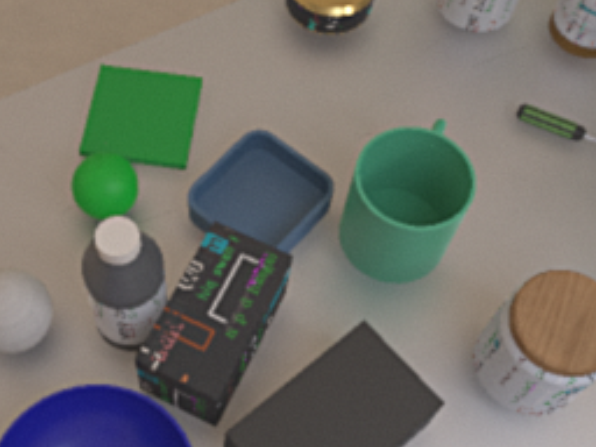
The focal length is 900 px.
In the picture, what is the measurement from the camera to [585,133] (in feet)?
2.753

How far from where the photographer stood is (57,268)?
2.419ft

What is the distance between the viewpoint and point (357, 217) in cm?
71.1

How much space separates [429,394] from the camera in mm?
654

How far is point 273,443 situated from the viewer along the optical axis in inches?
24.61

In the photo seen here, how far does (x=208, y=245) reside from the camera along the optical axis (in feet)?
2.233

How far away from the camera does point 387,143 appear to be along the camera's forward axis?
73.0 cm

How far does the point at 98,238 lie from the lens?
59.7cm

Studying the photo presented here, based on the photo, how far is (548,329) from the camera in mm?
644

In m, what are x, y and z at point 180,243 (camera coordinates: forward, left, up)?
(0.760, 0.100, -0.017)
